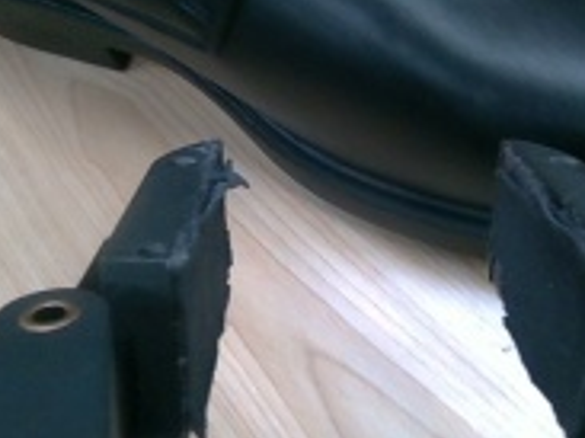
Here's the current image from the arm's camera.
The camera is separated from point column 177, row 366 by 8 cm.
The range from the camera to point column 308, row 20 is 15 cm.
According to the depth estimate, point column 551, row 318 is 8 cm from the camera.
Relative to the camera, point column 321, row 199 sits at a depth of 20 cm.
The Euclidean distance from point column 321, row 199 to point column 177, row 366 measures 13 cm.
